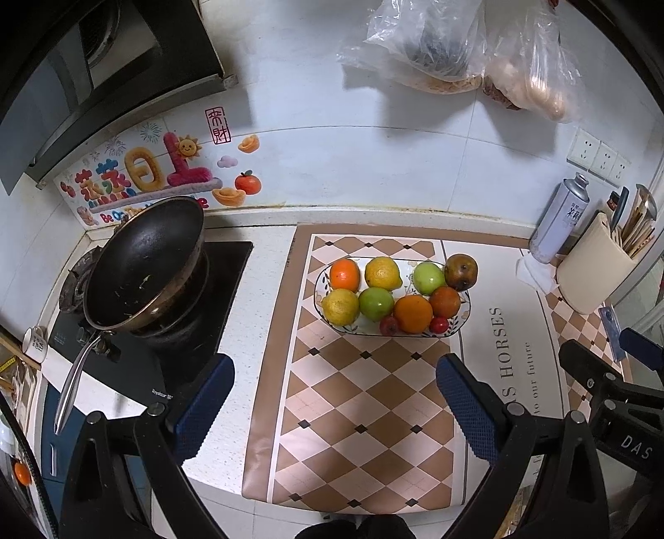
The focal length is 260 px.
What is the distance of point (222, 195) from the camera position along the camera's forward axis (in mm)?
542

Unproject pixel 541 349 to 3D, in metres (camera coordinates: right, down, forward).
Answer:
(0.409, 0.134, 0.366)

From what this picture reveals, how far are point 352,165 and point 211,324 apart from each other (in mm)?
410

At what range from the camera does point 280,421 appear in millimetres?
340

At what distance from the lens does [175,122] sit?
373mm

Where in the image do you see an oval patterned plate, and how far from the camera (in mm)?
(461, 318), 400 mm

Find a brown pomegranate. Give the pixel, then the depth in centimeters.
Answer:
(461, 272), 38.4 centimeters

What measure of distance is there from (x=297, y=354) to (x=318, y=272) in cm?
17.2

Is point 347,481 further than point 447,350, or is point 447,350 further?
point 447,350

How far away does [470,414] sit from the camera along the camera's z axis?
0.247 feet

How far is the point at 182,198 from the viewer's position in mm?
440

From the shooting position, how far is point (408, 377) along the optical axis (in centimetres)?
37.1

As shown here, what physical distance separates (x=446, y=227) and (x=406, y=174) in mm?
169

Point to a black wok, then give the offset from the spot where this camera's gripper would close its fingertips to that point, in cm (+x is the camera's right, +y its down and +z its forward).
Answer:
[145, 265], offset (-42.1, -7.1, 32.4)

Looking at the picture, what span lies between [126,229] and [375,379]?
0.613 m

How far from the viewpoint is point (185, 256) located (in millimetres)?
452

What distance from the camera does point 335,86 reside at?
0.331 metres

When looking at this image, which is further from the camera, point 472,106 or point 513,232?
point 513,232

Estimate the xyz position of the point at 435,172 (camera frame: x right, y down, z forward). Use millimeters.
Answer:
(206, -222, 454)

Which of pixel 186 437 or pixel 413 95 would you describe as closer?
pixel 186 437
